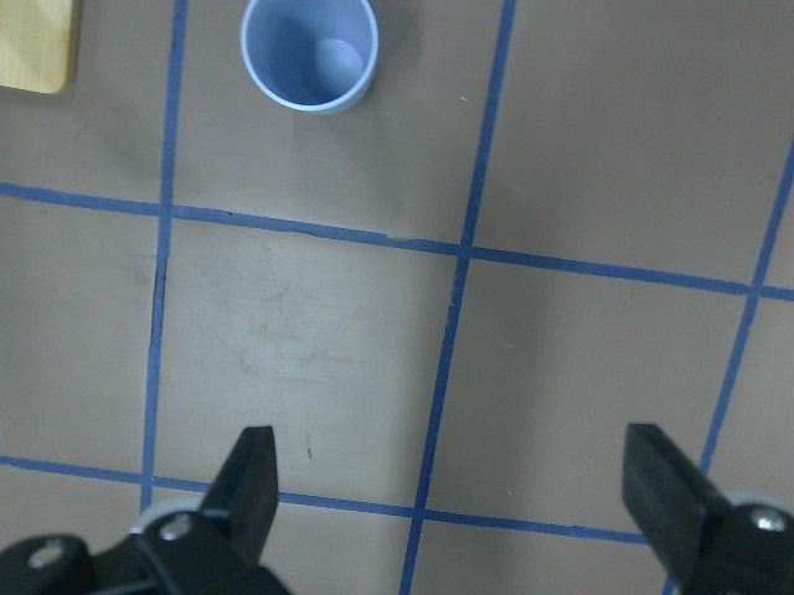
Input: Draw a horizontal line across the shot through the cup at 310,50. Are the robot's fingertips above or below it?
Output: Below
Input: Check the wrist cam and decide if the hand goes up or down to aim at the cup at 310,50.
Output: Up
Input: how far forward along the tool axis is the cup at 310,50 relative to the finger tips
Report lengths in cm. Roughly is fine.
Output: Approximately 31 centimeters
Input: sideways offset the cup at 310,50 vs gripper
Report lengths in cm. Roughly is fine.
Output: 9 centimeters to the left
